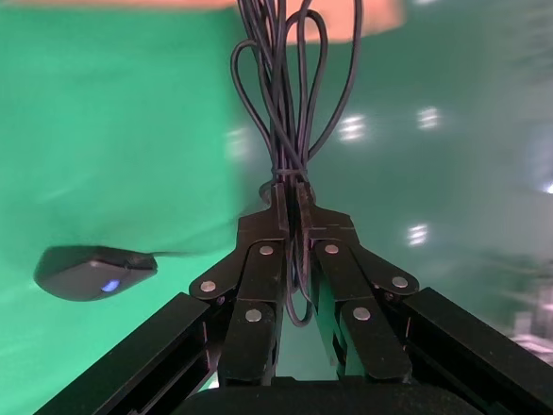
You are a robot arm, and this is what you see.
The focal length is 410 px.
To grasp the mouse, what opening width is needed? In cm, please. It's about 4.7 centimeters across.
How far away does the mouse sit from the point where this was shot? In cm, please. It's 35.7 centimeters away.
